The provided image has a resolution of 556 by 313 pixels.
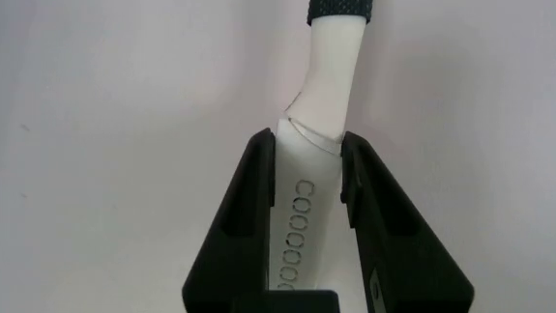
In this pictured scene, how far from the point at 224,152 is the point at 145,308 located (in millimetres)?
92

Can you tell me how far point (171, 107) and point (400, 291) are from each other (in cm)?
12.9

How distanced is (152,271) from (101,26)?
124 mm

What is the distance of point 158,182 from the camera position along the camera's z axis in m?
0.156

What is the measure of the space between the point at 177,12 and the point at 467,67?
14.4 centimetres

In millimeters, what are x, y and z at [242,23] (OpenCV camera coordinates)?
(-17, -64, 150)

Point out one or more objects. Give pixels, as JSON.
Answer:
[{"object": "white utensil", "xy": [329, 77]}]

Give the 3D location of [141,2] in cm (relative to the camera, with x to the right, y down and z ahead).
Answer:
(-6.6, -7.5, 15.1)

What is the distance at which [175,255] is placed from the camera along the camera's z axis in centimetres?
15.9

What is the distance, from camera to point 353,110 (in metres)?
0.151

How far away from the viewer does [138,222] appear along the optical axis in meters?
0.158

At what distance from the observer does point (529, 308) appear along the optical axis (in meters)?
0.162

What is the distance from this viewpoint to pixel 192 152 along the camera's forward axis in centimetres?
15.5

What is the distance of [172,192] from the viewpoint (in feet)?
0.513

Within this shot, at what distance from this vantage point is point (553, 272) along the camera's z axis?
6.21 inches
